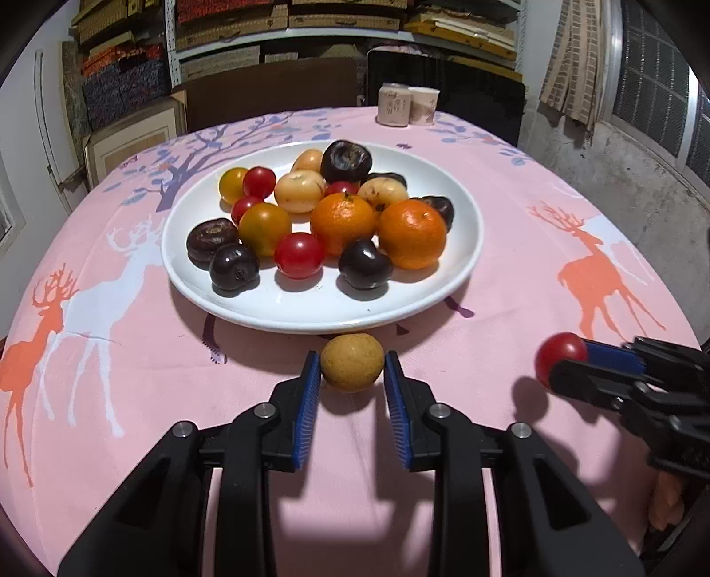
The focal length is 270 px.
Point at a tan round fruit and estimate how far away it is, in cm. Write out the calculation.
Location: (353, 359)
Edge pixels: (349, 334), (355, 391)
Span in the image = √((355 − 349)² + (391 − 334)²) = 57 px
Physical span ≈ 2.5 cm
Depth = focal length × physical span / span in the image = 270 × 2.5 / 57 = 11.8 cm
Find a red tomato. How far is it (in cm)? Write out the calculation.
Location: (299, 255)
Edge pixels: (277, 266), (322, 244)
Span in the image = √((322 − 277)² + (266 − 244)²) = 50 px
Physical span ≈ 3.0 cm
Depth = focal length × physical span / span in the image = 270 × 3.0 / 50 = 16.2 cm
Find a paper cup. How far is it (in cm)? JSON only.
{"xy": [425, 99], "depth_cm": 43.9}
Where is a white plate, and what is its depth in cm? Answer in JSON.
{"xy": [316, 305], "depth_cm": 16.3}
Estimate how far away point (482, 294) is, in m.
0.185
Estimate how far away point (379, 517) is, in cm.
9.3
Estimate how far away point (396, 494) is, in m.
0.101
